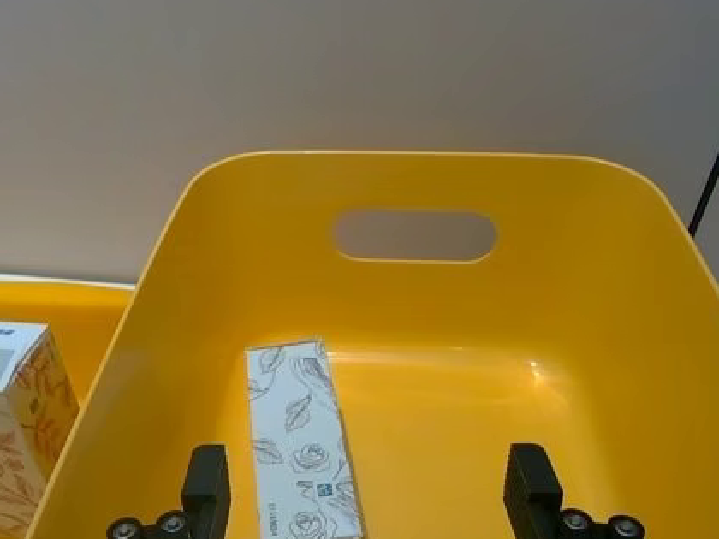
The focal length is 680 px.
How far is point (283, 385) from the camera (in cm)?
27.5
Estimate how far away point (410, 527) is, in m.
0.302
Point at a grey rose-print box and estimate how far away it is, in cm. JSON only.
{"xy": [308, 507], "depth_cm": 23.1}
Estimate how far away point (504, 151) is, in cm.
33.1
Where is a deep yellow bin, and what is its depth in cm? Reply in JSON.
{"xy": [589, 341], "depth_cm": 33.6}
